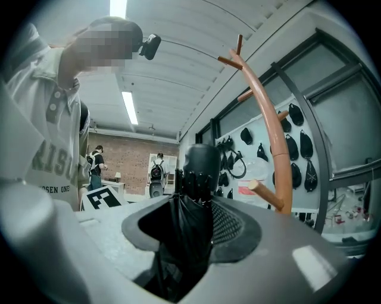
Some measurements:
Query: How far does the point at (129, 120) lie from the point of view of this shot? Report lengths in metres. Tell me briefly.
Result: 2.46 m, roughly.
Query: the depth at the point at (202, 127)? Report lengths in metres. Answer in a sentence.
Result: It's roughly 2.58 m from the lens.
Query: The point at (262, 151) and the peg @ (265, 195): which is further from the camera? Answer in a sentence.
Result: The point at (262, 151), it's more distant.
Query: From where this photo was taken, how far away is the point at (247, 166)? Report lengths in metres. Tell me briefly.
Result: Somewhere near 0.56 m.
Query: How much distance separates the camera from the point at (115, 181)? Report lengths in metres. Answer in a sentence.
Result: It's roughly 2.59 m from the lens.
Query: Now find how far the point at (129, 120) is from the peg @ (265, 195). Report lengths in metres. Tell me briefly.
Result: About 3.32 m apart.
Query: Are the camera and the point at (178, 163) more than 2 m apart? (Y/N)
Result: Y
